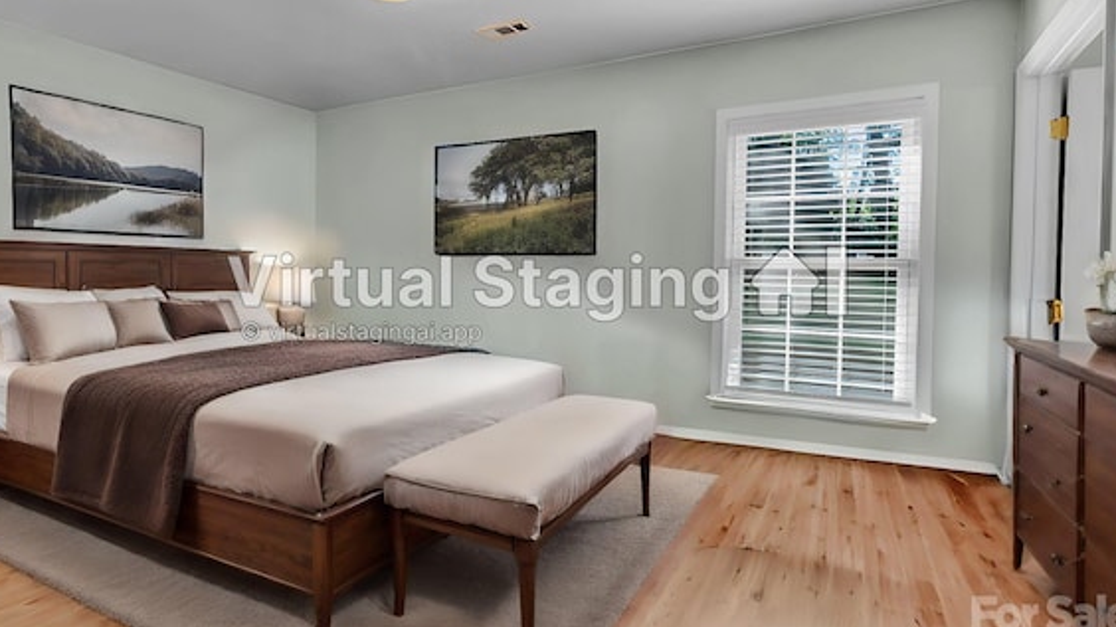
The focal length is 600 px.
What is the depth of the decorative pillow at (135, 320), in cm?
353.1
